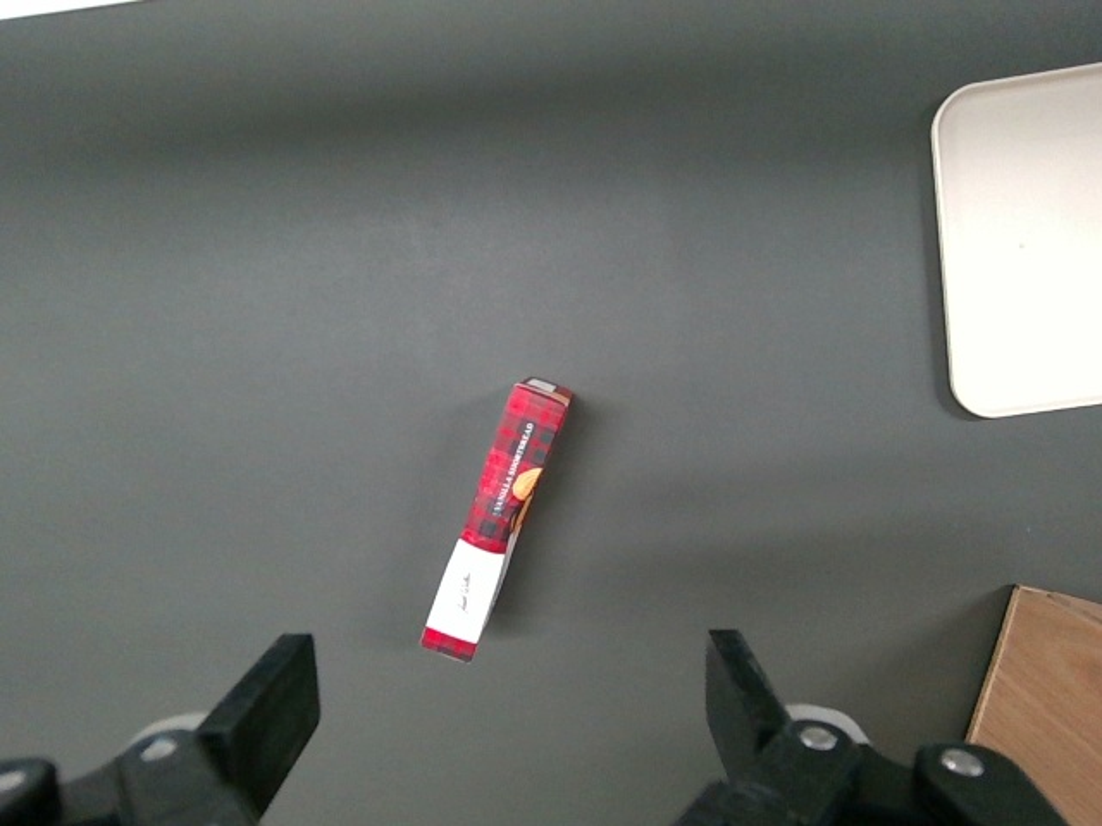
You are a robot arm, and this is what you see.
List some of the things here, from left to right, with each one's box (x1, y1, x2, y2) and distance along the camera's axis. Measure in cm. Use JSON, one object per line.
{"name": "red plaid box", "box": [422, 379, 572, 661], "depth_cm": 49.2}
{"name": "white tray", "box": [932, 64, 1102, 416], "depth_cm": 53.9}

